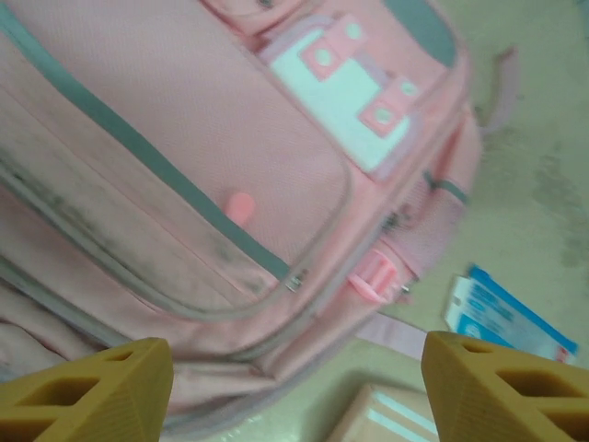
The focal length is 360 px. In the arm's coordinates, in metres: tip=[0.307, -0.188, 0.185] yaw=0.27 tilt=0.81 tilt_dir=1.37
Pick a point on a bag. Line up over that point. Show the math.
Bag: at (234, 175)
Going straight down, the gripper lands at: (206, 329)
Gap right in the image: about 0.008 m
Gap up in the image: about 0.083 m
Image right, in the arm's axes = (cos(yaw), sin(yaw)) = (cos(0.27), sin(0.27)) = (0.964, 0.267)
Image up, in the arm's axes = (-sin(yaw), cos(yaw)) = (-0.267, 0.964)
Move = gap right * image right + gap up * image up = 0.008 * (0.964, 0.267) + 0.083 * (-0.267, 0.964) = (-0.014, 0.082) m
Target = tip + move = (0.307, -0.188) + (-0.014, 0.082) = (0.293, -0.106) m
Length of the move = sqrt((-0.014)^2 + 0.082^2) = 0.083 m
Lined up before the move (within 0.02 m)? 0.083 >= 0.02, so no
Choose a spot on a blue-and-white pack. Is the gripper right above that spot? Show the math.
Blue-and-white pack: at (483, 312)
Going straight down, the gripper lands at: (206, 329)
Gap right in the image: about 0.289 m
Gap up in the image: about 0.006 m
Image right, in the arm's axes = (cos(yaw), sin(yaw)) = (cos(0.27), sin(0.27)) = (0.964, 0.267)
Image up, in the arm's axes = (-sin(yaw), cos(yaw)) = (-0.267, 0.964)
Move = gap right * image right + gap up * image up = 0.289 * (0.964, 0.267) + 0.006 * (-0.267, 0.964) = (0.277, 0.083) m
Target = tip + move = (0.307, -0.188) + (0.277, 0.083) = (0.584, -0.105) m
Length of the move = sqrt(0.277^2 + 0.083^2) = 0.289 m
Lined up (within 0.02 m)? 0.289 >= 0.02, so no
